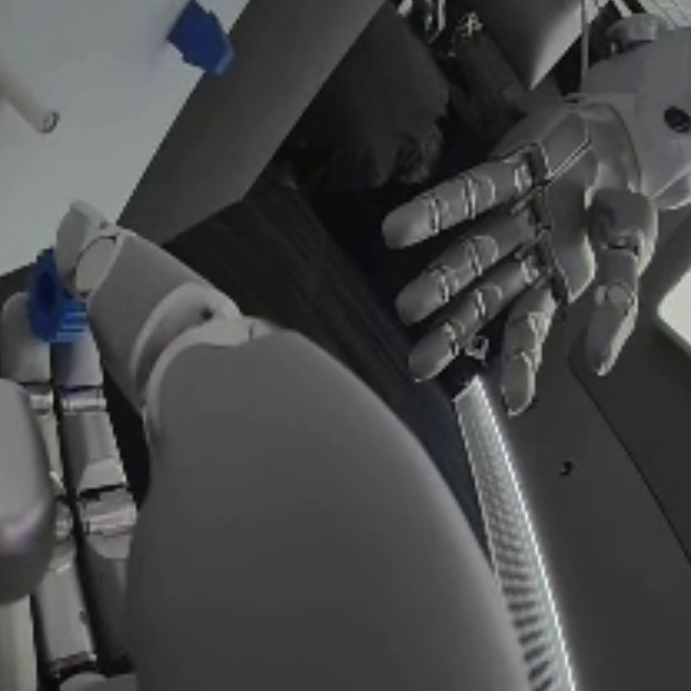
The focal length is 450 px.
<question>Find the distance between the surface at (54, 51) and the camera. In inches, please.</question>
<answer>4.1</answer>
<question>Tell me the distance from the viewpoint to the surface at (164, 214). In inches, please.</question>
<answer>14.2</answer>
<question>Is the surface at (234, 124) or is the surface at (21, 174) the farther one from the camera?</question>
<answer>surface at (234, 124)</answer>
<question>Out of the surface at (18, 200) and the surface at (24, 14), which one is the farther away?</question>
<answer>surface at (18, 200)</answer>
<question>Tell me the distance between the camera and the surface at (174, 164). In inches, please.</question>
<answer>11.9</answer>
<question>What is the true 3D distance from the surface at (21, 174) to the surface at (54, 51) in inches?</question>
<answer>1.7</answer>
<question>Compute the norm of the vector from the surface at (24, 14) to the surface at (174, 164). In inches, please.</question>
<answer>8.8</answer>
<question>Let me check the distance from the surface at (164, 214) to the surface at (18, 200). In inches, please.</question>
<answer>9.2</answer>
